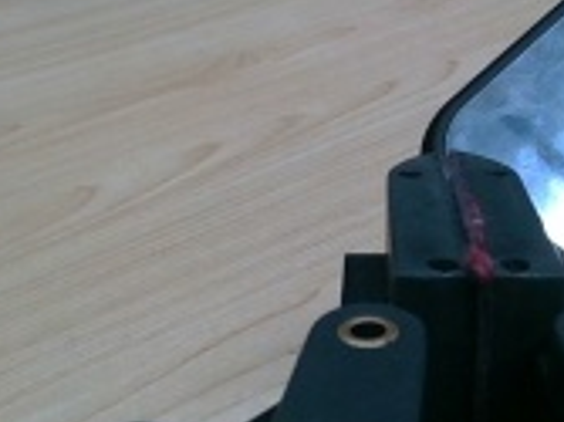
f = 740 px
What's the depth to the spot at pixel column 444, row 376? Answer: ~0.078 m
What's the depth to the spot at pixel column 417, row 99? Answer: ~0.309 m
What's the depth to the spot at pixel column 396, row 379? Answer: ~0.064 m
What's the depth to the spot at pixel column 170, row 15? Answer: ~0.396 m
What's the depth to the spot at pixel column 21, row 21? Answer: ~0.409 m
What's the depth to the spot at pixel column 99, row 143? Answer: ~0.311 m
